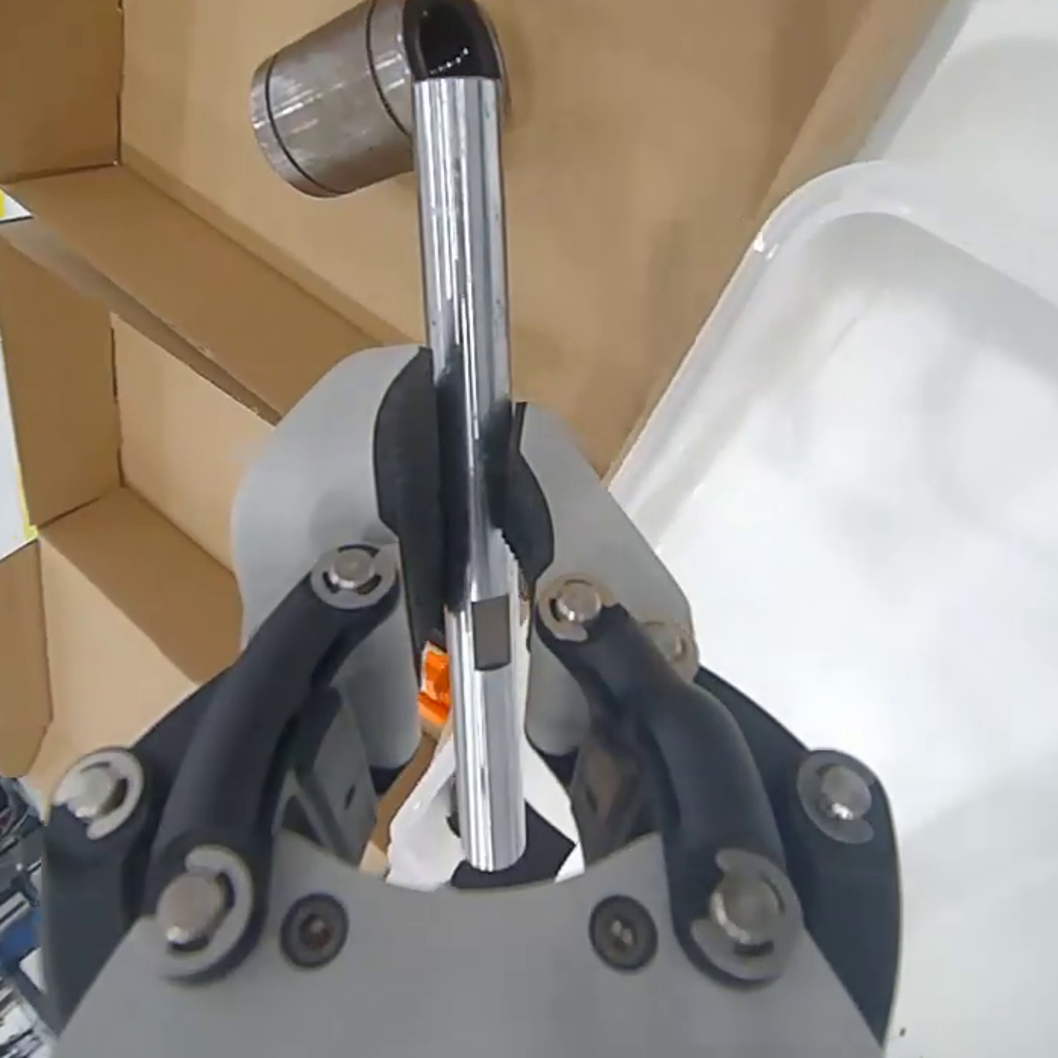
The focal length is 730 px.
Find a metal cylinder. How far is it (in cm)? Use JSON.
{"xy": [337, 94], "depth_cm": 21.4}
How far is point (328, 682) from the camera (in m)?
0.08
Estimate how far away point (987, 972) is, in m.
0.27
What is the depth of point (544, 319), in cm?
26.3
